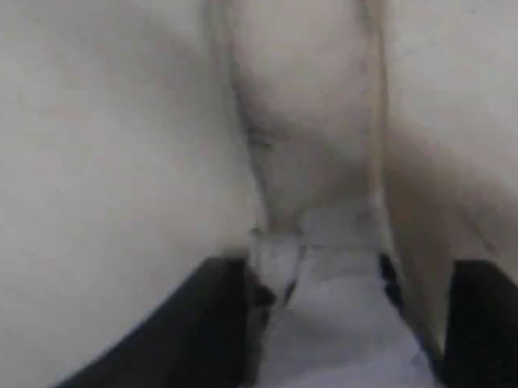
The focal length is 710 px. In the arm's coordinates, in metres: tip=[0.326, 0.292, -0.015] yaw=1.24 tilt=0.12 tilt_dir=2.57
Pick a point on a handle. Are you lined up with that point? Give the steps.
Handle: at (304, 64)
Spot straight below the gripper: (348, 314)
Gap right in the image ~ -0.008 m
Gap up in the image ~ 0.043 m
Image right, in the arm's axes = (cos(yaw), sin(yaw)) = (cos(1.24), sin(1.24)) = (0.325, 0.946)
Image up, in the arm's axes = (-sin(yaw), cos(yaw)) = (-0.946, 0.325)
Move = gap right * image right + gap up * image up = -0.008 * (0.325, 0.946) + 0.043 * (-0.946, 0.325) = (-0.043, 0.006) m
Target = tip + move = (0.326, 0.292) + (-0.043, 0.006) = (0.283, 0.298) m
Distance to move = sqrt((-0.043)**2 + 0.006**2) = 0.043 m
Lined up (within 0.02 m)? 0.043 >= 0.02, so no
